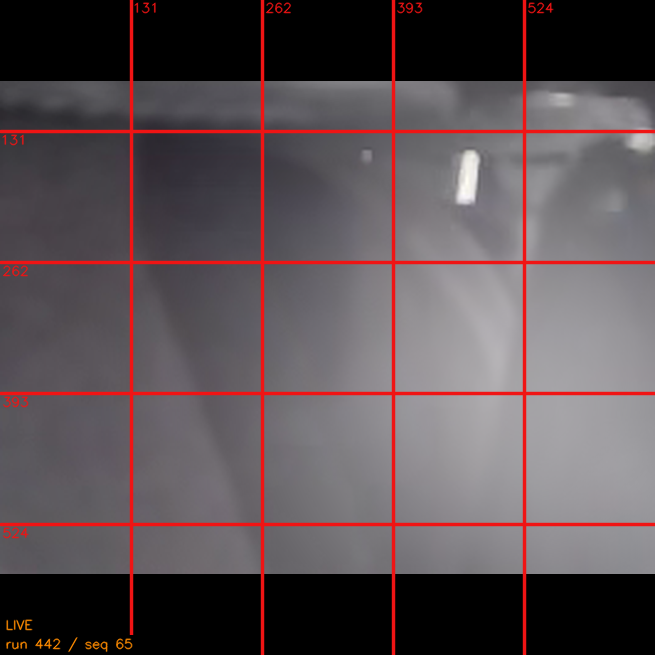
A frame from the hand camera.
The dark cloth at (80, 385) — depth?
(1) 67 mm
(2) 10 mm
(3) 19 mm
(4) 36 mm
(1) 67 mm
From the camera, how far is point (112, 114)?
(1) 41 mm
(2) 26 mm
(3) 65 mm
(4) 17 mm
(3) 65 mm
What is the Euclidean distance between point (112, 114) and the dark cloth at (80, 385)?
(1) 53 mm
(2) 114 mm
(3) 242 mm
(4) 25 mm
(4) 25 mm
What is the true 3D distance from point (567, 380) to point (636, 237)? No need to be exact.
14 mm
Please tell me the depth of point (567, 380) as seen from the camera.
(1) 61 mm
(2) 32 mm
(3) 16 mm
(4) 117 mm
(1) 61 mm
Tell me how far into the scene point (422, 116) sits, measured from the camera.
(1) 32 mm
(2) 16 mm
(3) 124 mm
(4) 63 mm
(4) 63 mm
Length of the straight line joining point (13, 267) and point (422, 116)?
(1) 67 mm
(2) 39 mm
(2) 39 mm
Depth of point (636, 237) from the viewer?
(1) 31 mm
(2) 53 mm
(2) 53 mm
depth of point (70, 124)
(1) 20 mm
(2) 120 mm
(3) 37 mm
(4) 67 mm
(4) 67 mm
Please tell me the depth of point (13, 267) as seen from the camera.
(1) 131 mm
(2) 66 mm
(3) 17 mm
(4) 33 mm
(2) 66 mm
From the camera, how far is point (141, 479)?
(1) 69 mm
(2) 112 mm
(1) 69 mm
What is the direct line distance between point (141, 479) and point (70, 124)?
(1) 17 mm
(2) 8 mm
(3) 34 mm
(3) 34 mm
